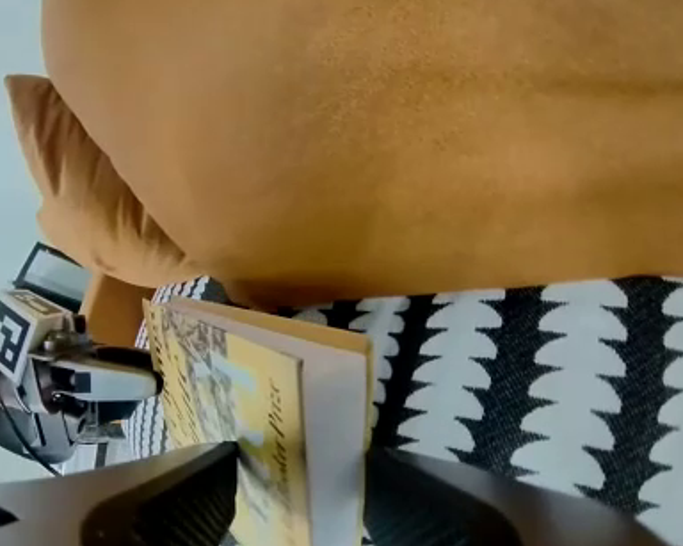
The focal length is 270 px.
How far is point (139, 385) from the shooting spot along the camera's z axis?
0.172 m

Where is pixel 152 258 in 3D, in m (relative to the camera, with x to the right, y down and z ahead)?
(-0.246, -0.026, 0.305)

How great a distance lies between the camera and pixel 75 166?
0.605ft

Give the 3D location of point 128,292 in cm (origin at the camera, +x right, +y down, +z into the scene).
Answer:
(-56.4, 3.5, 59.0)

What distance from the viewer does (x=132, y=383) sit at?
0.169m

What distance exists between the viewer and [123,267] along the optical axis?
30.8cm

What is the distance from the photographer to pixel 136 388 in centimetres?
17.0

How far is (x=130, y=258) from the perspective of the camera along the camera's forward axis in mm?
292

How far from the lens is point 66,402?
0.518ft

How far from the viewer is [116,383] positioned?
0.163 metres

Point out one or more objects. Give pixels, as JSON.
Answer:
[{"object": "book", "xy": [273, 454]}]
